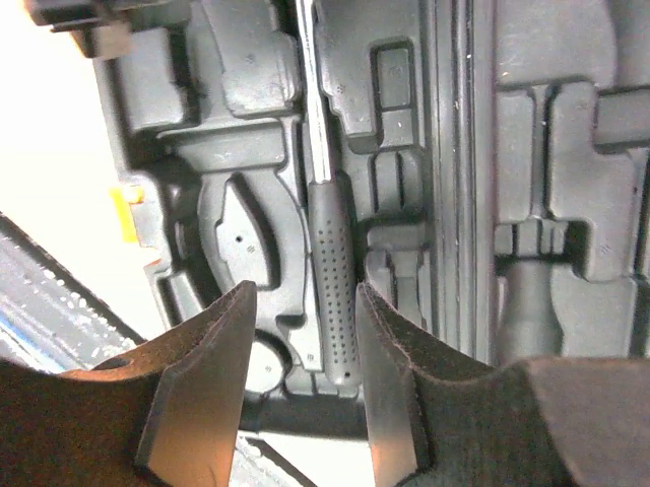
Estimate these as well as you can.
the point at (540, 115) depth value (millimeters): 149
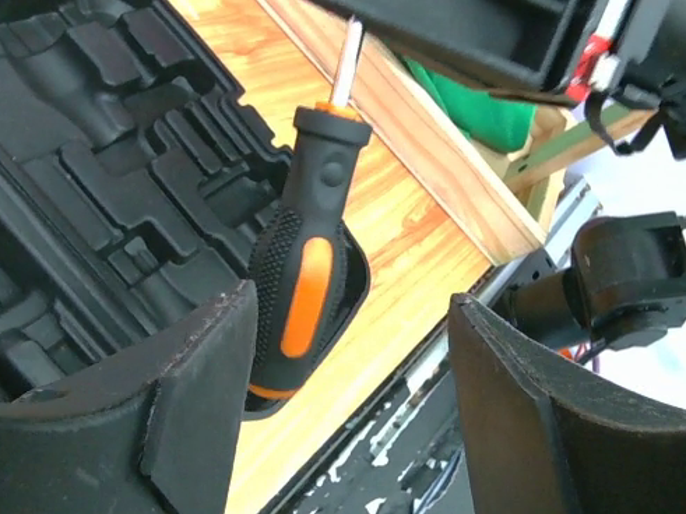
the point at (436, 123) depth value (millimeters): 429
